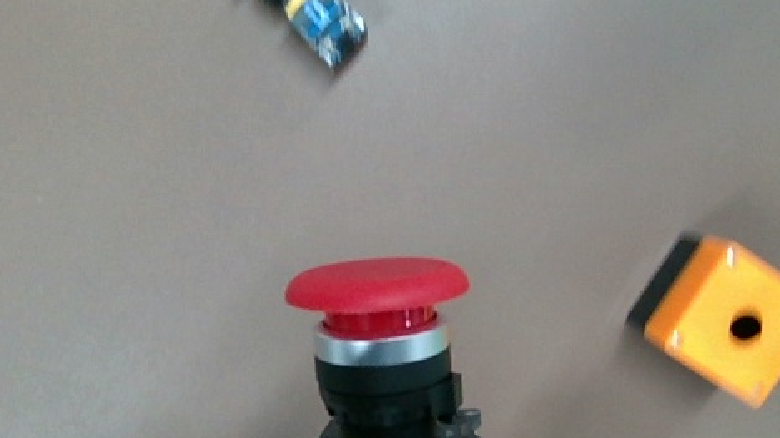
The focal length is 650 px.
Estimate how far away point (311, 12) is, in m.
0.357
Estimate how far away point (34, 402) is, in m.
0.419
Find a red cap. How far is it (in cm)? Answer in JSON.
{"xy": [385, 297], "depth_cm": 13.2}
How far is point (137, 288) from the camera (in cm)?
41.1
